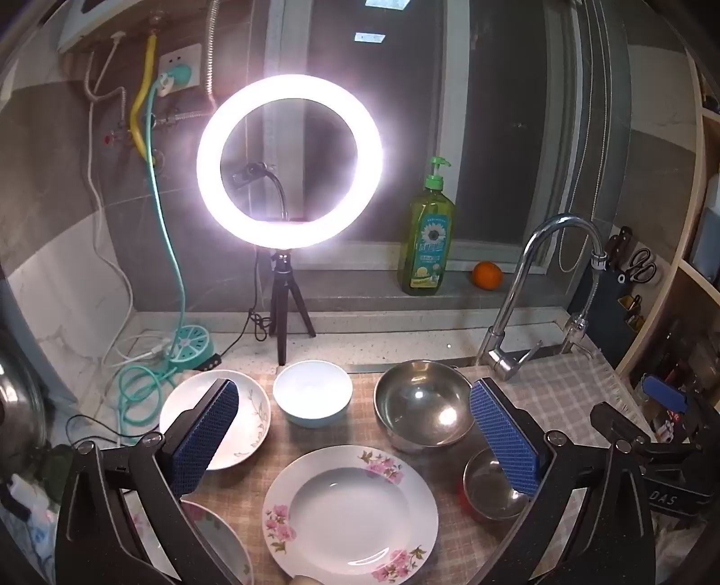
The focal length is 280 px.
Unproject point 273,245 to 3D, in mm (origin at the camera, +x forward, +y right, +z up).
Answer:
(408, -125, 81)

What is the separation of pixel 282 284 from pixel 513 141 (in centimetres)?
65.6

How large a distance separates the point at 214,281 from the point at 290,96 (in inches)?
15.23

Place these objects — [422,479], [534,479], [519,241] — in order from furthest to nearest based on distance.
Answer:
[519,241] → [422,479] → [534,479]

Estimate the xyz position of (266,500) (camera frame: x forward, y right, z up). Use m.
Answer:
(0.248, -0.104, -0.235)

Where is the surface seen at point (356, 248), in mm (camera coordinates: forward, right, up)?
(637, 2, 118)

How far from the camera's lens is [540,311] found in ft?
2.060

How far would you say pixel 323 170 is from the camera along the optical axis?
0.535 meters

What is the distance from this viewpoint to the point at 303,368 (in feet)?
1.306

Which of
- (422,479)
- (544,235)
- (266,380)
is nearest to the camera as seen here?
(422,479)

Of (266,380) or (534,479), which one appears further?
(266,380)

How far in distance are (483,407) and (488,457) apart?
285 millimetres

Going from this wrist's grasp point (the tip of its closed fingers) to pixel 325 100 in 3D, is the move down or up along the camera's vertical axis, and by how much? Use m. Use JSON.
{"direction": "up", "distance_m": 0.286}

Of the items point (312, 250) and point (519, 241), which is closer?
point (312, 250)

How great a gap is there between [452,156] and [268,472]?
679 mm

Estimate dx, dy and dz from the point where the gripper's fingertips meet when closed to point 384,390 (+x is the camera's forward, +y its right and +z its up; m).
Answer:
(0.233, 0.040, -0.091)

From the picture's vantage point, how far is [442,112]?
0.476 meters

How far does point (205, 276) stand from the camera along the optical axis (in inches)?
19.98

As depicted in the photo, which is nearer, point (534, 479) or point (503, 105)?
point (534, 479)

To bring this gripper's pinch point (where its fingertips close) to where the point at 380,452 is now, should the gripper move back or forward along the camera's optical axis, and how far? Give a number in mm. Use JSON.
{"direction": "forward", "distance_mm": 185}

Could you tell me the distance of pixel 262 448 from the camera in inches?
12.98

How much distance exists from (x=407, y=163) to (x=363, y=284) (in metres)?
0.292

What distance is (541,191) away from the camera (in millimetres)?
622

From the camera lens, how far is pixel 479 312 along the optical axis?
60.7 centimetres

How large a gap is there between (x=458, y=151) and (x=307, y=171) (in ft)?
1.101

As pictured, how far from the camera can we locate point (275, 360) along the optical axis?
52.0cm

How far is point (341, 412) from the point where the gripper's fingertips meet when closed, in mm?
238
